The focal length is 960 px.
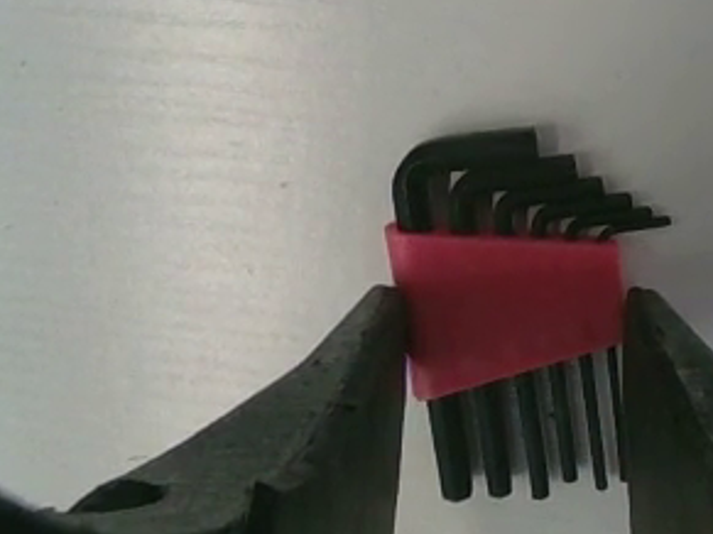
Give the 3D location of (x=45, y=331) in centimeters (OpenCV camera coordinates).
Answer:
(-5.2, 1.1, 17.7)

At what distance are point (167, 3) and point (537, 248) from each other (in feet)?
0.221

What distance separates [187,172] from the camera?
6.26 inches

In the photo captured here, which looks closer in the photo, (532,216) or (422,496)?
(532,216)

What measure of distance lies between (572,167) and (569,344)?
0.090 ft

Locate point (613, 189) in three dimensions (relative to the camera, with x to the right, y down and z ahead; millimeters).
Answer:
(39, -12, 141)

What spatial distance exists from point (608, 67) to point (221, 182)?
2.52 inches

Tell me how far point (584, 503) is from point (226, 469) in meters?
0.093

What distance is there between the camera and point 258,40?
5.83 inches

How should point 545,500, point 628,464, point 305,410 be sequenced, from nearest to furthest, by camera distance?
point 305,410 → point 628,464 → point 545,500

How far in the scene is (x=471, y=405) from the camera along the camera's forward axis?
15.6cm

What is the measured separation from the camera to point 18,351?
180 mm

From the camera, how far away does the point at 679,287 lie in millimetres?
144

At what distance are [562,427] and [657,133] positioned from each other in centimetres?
5.0

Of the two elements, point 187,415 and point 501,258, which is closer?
point 501,258

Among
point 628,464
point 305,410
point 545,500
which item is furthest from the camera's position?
point 545,500

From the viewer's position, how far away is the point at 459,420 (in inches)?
6.21

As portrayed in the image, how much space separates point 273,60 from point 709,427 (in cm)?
9.0

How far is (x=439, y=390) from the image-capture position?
0.499ft

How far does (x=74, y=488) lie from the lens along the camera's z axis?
187 mm

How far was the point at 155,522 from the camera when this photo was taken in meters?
0.069

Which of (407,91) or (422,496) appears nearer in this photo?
(407,91)

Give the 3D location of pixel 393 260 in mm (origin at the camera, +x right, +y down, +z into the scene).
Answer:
(6, -1, 149)
